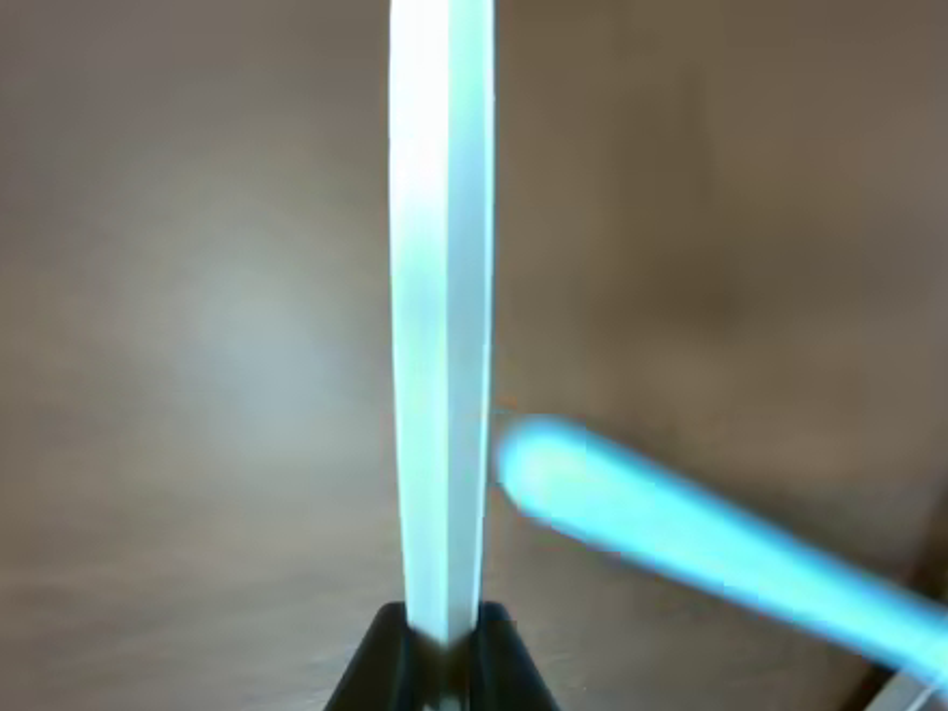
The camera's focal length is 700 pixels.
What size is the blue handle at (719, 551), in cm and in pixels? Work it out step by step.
Real size ≈ 10.7 cm
Opposite edges: (500, 446), (939, 657)
Size in the image = √((939 − 500)² + (657 − 446)²) = 487 px
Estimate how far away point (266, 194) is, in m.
0.181
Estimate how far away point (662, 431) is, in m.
0.169
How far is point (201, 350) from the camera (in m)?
0.185
